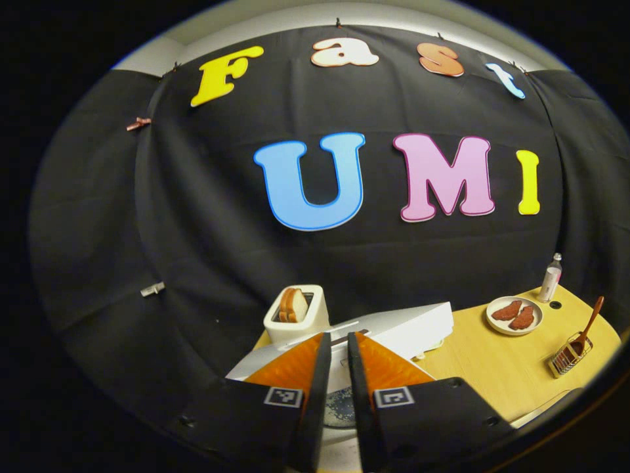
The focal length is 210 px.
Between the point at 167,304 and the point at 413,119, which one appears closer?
the point at 413,119

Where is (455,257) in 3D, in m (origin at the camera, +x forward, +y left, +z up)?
(0.563, -0.447, -0.074)

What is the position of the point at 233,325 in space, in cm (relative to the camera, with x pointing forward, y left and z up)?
(71.4, 33.0, -39.0)

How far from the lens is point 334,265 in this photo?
614 millimetres

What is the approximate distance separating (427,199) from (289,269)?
478mm

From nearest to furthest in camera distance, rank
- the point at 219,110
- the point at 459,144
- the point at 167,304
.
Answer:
the point at 459,144 → the point at 219,110 → the point at 167,304

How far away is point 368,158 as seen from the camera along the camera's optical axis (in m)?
0.537

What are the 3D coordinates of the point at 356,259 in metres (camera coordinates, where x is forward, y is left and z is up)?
(0.602, -0.122, -0.075)

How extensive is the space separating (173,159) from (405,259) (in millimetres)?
876

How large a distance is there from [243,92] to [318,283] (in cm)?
76.2

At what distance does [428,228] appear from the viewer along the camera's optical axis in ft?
1.828

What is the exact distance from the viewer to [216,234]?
0.630 metres

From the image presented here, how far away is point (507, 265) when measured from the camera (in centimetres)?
52.7

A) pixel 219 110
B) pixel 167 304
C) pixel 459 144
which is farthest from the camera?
pixel 167 304

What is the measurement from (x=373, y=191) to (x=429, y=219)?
194 millimetres

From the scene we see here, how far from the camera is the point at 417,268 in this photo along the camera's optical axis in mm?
588

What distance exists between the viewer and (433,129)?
1.584 feet

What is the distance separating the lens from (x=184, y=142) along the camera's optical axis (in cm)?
56.6

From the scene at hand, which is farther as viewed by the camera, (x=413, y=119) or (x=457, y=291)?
(x=457, y=291)

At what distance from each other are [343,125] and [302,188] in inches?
9.47

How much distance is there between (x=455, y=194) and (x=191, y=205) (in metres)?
0.843

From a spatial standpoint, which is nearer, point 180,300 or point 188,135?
point 188,135

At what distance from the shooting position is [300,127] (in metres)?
0.534
